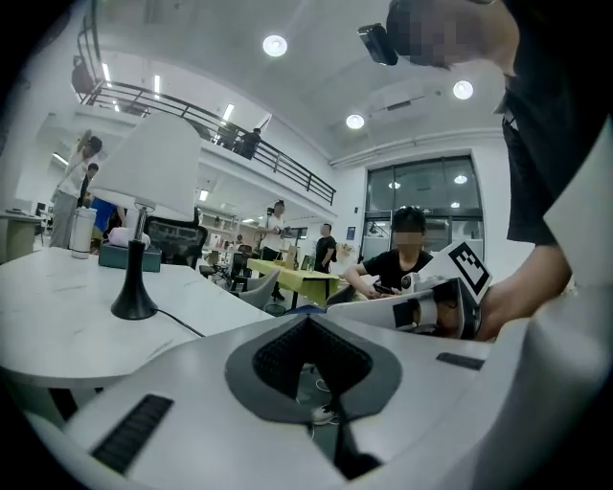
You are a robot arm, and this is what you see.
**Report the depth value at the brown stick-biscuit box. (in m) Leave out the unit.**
No brown stick-biscuit box in this image.

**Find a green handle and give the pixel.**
No green handle in this image.

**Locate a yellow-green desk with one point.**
(296,275)

